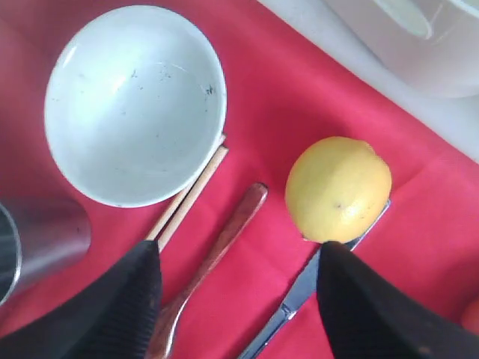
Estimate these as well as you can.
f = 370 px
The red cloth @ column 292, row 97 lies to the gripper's right.
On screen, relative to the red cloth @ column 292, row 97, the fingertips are lower.
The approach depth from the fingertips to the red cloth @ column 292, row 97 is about 0.157 m.
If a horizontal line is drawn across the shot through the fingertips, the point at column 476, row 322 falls below it.
